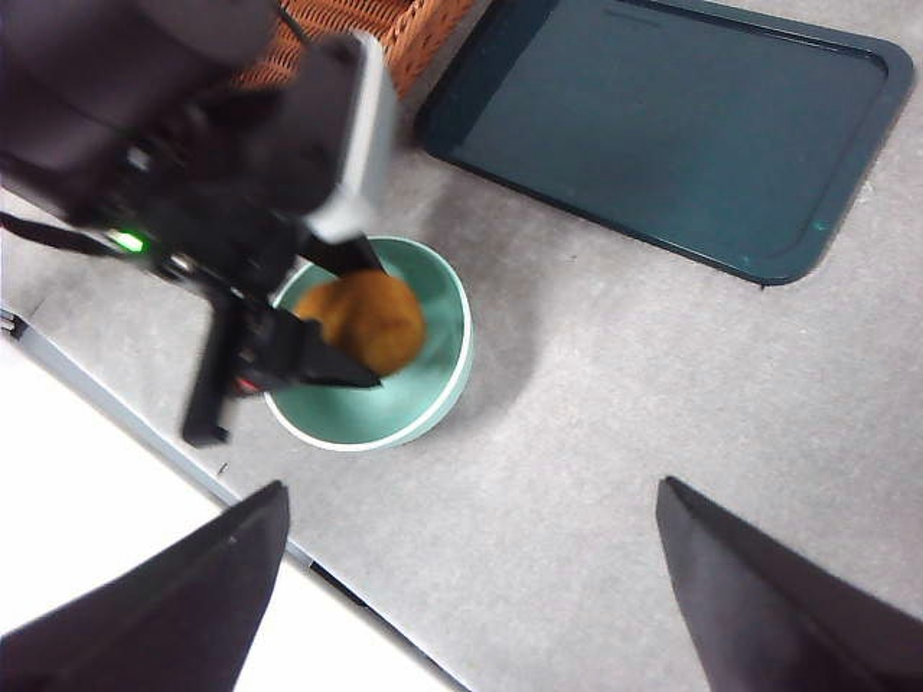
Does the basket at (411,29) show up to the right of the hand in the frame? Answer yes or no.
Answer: No.
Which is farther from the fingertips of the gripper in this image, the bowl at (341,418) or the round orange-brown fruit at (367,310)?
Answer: The bowl.
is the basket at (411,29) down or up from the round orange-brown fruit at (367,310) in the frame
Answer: Up.
